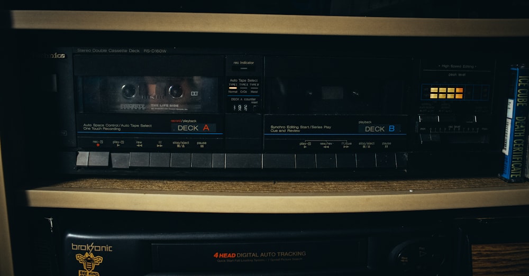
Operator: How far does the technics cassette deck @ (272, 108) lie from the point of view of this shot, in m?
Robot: Approx. 0.438 m.
